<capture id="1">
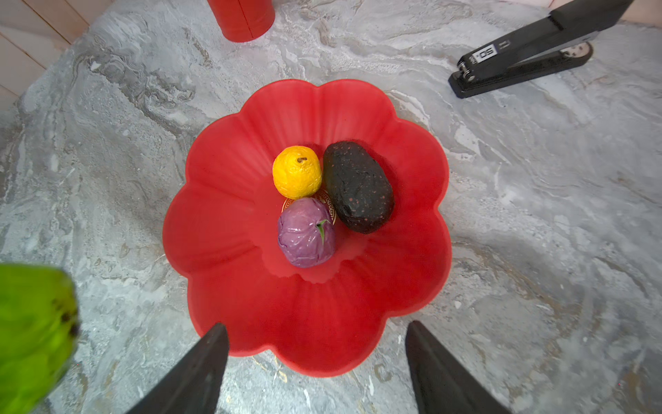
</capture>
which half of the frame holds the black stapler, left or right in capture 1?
right
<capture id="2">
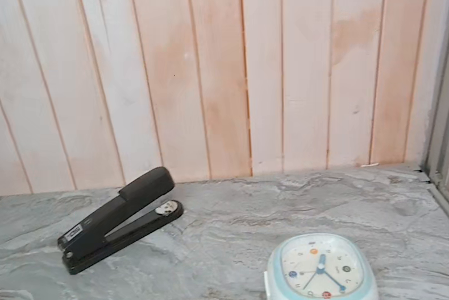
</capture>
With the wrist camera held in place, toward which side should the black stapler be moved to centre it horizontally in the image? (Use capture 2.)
right
